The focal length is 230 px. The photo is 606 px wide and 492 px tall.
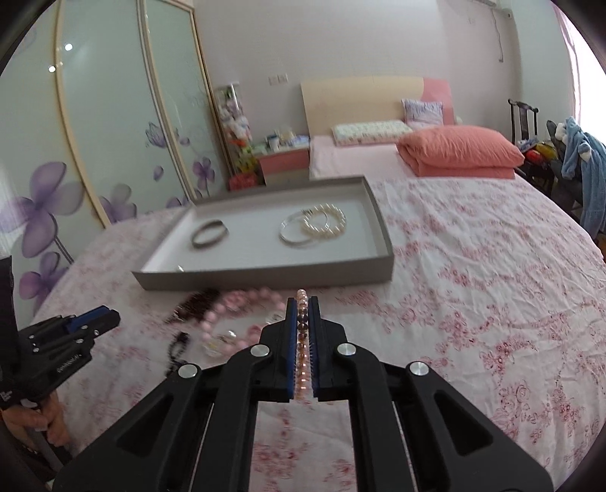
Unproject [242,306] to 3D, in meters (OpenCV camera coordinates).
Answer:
(-0.062, 0.062, 0.229)

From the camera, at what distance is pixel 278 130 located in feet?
6.80

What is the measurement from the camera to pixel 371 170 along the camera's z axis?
1.25 metres

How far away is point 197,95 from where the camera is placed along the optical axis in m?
1.60

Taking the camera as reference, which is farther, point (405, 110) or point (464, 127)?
point (405, 110)

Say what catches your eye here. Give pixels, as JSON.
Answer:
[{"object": "pink pearl bracelet", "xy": [301, 340]}]

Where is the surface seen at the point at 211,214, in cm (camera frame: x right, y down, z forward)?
(-17.1, -5.8, 41.3)

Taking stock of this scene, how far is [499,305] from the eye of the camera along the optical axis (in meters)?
0.16

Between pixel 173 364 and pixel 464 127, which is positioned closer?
pixel 173 364

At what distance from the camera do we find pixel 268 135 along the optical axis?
210.6 cm

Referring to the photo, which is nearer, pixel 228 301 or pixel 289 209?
pixel 228 301

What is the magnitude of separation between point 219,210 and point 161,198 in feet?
3.87

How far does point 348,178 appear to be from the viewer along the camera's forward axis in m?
0.36

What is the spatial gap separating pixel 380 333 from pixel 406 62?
2440 mm

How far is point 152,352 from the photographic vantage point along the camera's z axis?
0.19 meters

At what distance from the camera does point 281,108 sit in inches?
76.46

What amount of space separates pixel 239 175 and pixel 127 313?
2.04 meters

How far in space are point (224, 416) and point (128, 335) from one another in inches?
10.18
